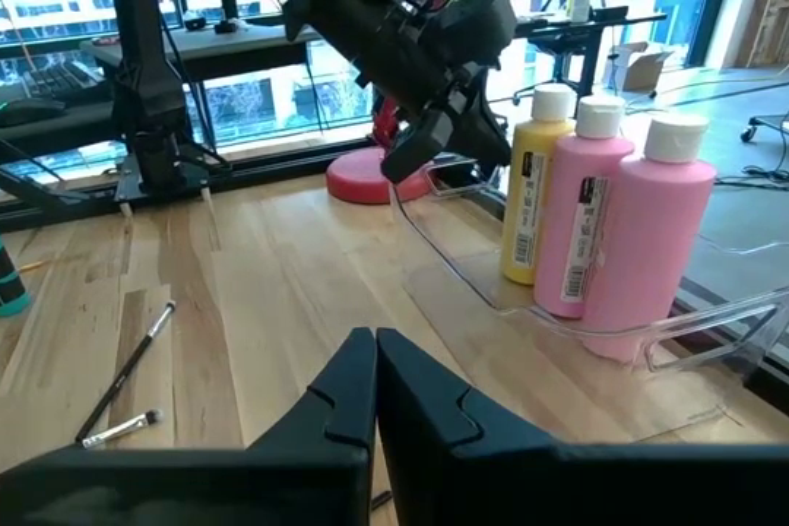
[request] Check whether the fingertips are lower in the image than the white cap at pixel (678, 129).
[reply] Yes.
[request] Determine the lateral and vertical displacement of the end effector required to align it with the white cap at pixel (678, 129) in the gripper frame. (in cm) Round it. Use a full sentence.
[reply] To line the gripper up with the white cap at pixel (678, 129) in its own frame, it should move 18 cm to the right and 3 cm up.
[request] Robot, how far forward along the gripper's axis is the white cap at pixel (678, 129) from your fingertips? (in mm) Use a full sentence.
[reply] Counting only the direction the gripper points, the white cap at pixel (678, 129) is ahead of the jaw tips by 169 mm.
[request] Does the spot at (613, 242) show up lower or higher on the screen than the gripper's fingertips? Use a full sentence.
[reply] In the picture, the spot at (613, 242) appears higher than the gripper's fingertips.
